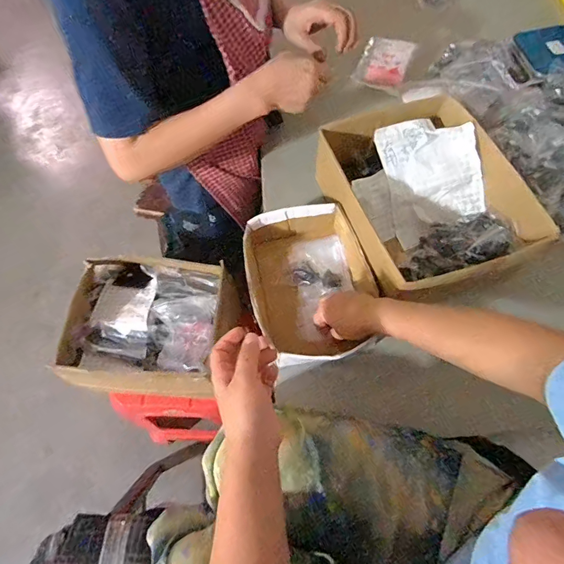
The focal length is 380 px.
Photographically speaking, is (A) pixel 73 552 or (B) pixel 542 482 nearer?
(B) pixel 542 482

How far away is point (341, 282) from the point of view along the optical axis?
658mm

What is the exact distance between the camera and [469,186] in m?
0.67

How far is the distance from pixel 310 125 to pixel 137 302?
0.53m

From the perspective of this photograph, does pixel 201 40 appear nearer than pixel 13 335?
Yes

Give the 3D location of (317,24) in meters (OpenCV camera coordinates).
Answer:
(0.060, -0.430, 0.641)

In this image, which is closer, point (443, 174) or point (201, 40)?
point (201, 40)

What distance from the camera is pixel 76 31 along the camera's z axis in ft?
1.60

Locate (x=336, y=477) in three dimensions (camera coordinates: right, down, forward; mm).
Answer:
(62, 225, 440)

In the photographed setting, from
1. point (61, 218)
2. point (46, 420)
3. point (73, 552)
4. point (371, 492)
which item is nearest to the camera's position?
point (371, 492)

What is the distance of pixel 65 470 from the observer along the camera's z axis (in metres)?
1.48

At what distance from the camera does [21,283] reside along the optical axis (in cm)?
207.5

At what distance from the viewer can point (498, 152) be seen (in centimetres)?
61.5

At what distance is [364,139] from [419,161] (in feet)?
0.36

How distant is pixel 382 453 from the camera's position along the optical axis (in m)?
0.46

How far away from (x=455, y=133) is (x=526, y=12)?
91.1cm

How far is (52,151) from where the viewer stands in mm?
2137

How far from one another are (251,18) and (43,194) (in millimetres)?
1745

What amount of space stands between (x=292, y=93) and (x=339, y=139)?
132 millimetres

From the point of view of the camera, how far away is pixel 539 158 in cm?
66.0

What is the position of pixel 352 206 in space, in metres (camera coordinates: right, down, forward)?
(0.111, -0.118, 0.602)

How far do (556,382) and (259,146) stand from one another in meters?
0.63

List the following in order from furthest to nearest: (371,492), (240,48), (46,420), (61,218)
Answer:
(61,218), (46,420), (240,48), (371,492)
